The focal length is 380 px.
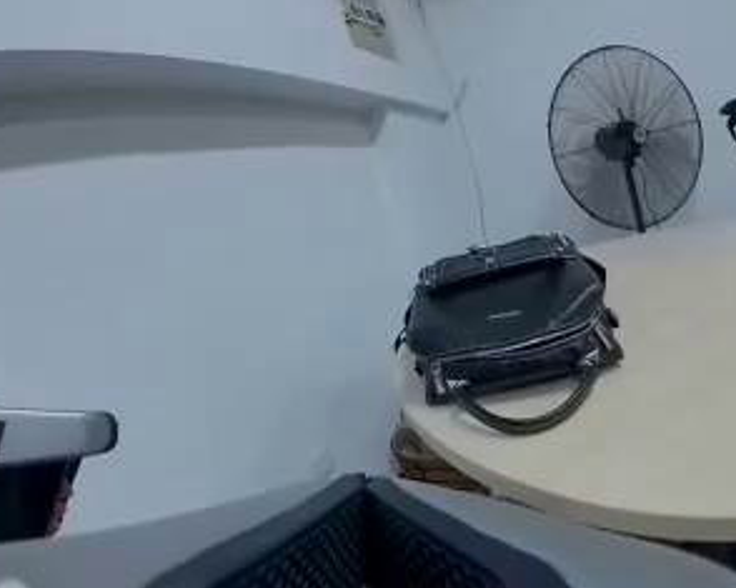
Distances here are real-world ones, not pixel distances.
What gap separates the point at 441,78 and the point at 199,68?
1.45 metres

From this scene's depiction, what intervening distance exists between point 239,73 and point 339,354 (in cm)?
83.8

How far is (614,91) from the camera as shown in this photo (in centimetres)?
129.5

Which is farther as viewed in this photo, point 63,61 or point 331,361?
point 331,361

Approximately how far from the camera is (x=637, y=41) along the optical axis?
1.35 metres

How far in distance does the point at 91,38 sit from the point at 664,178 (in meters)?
1.93

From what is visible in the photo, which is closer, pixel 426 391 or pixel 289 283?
pixel 426 391

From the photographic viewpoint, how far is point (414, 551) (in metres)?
0.08

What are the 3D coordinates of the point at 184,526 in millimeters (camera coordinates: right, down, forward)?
(-41, 51, 71)

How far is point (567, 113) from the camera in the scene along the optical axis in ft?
4.66

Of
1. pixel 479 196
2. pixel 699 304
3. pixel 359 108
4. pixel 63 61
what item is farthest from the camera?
pixel 479 196

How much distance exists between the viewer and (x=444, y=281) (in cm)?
54.2

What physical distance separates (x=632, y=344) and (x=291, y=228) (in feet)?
2.99

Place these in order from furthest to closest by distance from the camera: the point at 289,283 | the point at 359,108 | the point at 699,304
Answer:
the point at 359,108, the point at 289,283, the point at 699,304

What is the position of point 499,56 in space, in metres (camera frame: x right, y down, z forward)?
(0.676, -1.230, 1.709)

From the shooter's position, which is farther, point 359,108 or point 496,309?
point 359,108

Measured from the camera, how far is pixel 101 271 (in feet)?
2.23

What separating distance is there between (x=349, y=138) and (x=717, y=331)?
128.3cm

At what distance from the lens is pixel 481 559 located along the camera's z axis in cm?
6.5

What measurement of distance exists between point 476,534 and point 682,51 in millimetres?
2188

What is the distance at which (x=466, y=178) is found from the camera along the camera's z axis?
1884 millimetres

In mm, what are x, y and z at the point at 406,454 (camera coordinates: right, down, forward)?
(129, 536, 1203)

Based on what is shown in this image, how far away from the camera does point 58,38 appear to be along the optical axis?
505 mm
